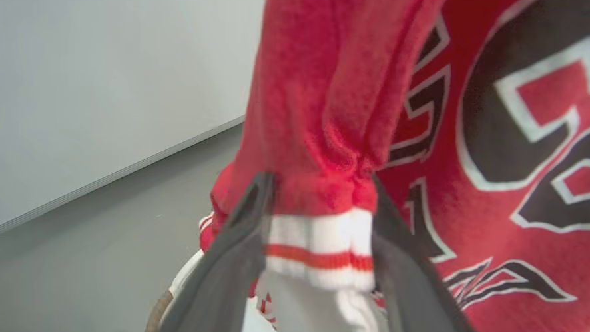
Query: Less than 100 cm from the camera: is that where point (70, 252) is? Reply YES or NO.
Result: YES.
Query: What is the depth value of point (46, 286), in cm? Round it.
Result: Around 51 cm.
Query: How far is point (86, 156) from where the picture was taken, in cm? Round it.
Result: 52 cm from the camera.
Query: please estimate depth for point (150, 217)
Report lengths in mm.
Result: About 610 mm.
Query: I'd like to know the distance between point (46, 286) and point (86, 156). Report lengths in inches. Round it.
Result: 8 in
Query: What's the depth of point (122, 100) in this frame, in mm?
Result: 498 mm.
